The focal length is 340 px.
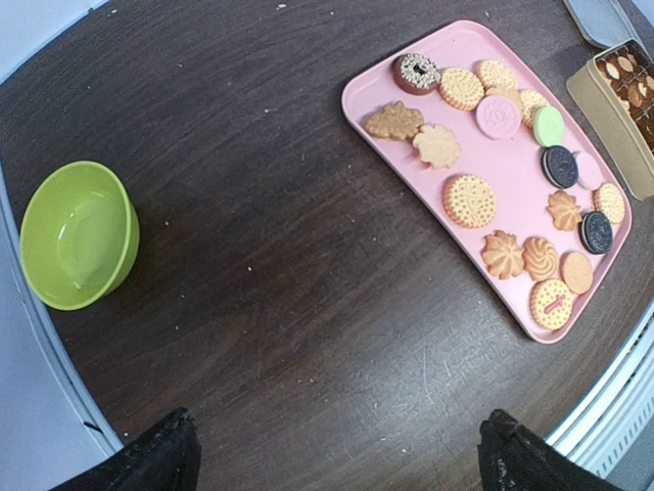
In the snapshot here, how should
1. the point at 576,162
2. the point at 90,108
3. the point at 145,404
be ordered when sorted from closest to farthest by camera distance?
the point at 145,404
the point at 90,108
the point at 576,162

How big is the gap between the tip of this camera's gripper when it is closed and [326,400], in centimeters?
17.5

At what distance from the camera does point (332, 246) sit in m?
0.273

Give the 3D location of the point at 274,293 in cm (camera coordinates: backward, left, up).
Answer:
(-26.4, 4.8, -2.9)

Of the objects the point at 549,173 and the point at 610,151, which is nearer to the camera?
the point at 549,173

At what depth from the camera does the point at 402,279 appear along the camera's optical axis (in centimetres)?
27.5

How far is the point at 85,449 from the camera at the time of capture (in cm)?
23.0

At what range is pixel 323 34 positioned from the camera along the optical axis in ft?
0.989

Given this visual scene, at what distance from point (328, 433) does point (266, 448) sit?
5.3 centimetres

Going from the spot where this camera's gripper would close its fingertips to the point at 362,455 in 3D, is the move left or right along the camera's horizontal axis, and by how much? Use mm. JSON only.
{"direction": "right", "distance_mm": 21}

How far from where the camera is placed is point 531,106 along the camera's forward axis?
297 mm

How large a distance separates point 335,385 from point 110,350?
0.193 meters

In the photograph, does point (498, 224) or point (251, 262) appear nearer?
point (251, 262)

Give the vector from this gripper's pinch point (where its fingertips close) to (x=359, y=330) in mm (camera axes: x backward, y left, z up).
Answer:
(-173, -17, -6)

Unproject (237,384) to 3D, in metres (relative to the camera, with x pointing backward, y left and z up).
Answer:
(-0.251, 0.077, -0.101)

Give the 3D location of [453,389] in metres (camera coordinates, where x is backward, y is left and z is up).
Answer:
(-0.267, -0.100, -0.113)

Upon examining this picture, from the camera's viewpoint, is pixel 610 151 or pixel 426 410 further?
pixel 610 151

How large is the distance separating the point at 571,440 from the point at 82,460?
48.6 centimetres

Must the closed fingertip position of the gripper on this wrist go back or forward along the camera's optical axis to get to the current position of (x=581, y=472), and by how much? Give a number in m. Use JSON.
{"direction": "back", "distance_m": 0.040}

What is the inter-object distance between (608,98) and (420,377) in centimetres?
36.6

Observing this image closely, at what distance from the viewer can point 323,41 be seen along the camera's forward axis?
300 mm

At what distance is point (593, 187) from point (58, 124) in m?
0.577

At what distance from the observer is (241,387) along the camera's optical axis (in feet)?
0.825

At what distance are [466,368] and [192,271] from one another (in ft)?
0.794

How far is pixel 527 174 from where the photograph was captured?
29.7 centimetres

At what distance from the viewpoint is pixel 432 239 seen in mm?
282

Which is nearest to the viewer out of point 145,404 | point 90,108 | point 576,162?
point 145,404
